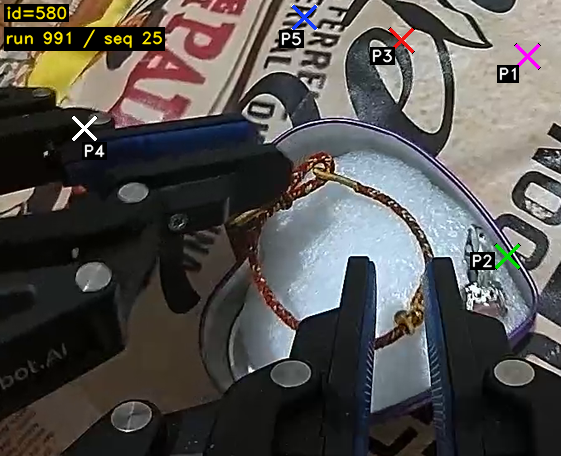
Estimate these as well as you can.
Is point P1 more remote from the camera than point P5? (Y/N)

N.

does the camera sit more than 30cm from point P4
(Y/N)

N.

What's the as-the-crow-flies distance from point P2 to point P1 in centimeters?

Around 9.6cm.

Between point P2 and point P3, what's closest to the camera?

Point P2.

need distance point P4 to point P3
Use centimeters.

Around 13.1cm.

